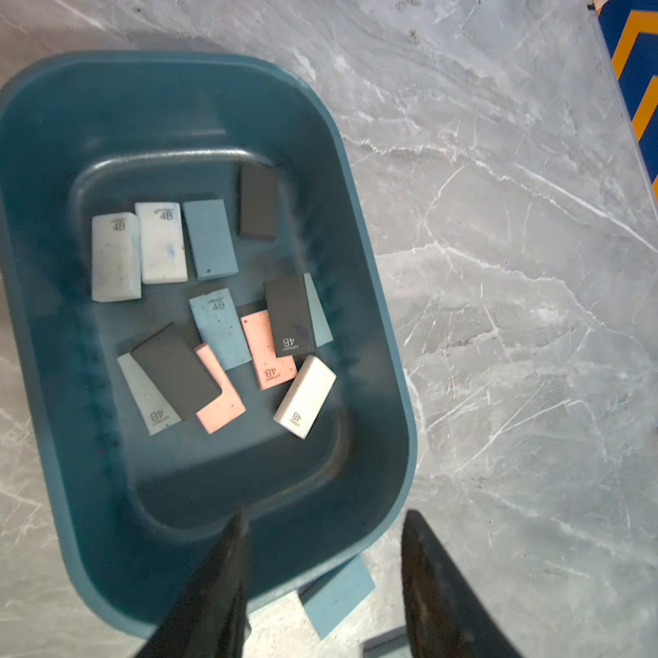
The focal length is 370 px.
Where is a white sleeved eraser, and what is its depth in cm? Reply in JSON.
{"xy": [115, 229], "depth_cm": 20.5}
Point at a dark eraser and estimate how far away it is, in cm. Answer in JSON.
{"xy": [163, 355], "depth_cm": 19.1}
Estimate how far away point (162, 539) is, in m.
0.201
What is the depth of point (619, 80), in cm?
49.6
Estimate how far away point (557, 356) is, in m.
0.339
